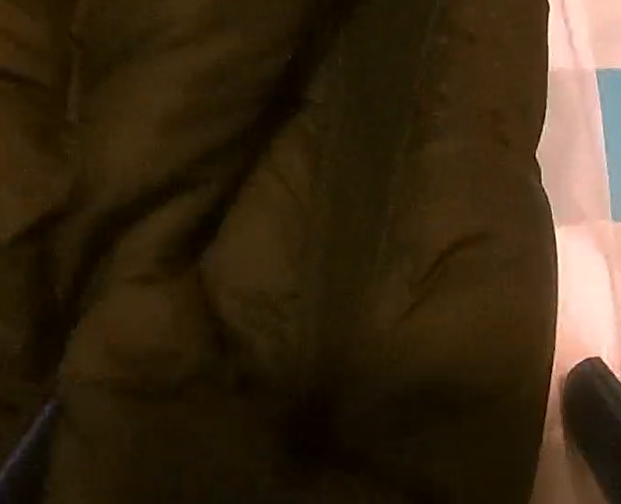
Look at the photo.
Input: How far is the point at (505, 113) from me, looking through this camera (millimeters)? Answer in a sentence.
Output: The z-distance from the camera to the point at (505, 113) is 117 mm.
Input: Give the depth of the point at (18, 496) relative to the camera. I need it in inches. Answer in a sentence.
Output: The camera sees the point at (18, 496) at a depth of 3.0 in.
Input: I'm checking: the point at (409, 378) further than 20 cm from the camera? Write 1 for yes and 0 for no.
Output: 0
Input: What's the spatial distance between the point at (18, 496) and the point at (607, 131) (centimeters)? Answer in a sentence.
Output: As the crow flies, the point at (18, 496) to the point at (607, 131) is 16.9 cm.
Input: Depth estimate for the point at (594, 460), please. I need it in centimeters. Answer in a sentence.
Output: Seen from the camera, the point at (594, 460) lies at a depth of 9.2 cm.
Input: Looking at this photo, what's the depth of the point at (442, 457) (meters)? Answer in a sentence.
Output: The estimated depth of the point at (442, 457) from the camera is 0.095 m.
